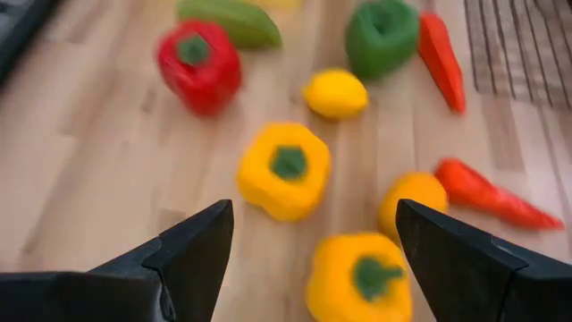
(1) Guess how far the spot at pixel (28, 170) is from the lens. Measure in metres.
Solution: 0.272 m
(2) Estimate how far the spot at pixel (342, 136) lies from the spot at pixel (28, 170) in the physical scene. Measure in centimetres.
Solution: 31.4 cm
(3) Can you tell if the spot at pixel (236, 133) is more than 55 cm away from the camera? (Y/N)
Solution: N
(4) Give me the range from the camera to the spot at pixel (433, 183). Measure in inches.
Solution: 10.2 in
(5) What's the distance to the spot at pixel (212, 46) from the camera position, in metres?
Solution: 0.259 m
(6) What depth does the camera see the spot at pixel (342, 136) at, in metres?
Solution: 0.325 m
